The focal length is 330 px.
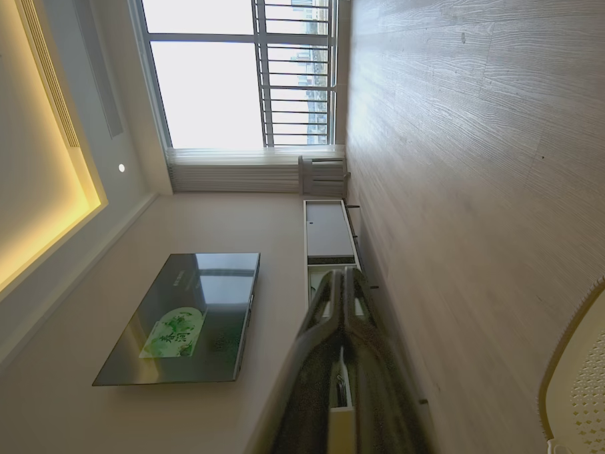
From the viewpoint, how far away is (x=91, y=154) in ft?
11.162

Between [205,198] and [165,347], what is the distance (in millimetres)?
2179

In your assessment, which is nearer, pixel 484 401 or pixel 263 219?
pixel 484 401

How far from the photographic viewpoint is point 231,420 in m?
1.706

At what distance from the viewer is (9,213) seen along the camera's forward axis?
104.28 inches

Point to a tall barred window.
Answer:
[227,71]

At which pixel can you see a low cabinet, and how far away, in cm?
[326,231], 240.1 cm

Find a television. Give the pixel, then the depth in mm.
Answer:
[181,318], 2229 mm

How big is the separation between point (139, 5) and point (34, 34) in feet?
4.188

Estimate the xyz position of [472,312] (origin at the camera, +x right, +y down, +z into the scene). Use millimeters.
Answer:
(522, 263, 961)

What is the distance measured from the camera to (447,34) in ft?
3.367

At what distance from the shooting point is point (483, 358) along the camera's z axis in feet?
2.950

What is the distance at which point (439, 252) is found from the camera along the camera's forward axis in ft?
3.916

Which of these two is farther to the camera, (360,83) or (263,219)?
(263,219)

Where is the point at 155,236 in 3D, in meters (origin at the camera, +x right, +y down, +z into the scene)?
(-1.391, 0.094, 3.317)

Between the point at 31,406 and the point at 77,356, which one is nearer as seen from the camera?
the point at 31,406

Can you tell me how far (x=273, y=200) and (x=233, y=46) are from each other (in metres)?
1.827

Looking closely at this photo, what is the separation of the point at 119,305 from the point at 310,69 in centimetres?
299.4

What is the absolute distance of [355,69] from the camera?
295.0 centimetres

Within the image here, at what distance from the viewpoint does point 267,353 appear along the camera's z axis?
6.621 ft
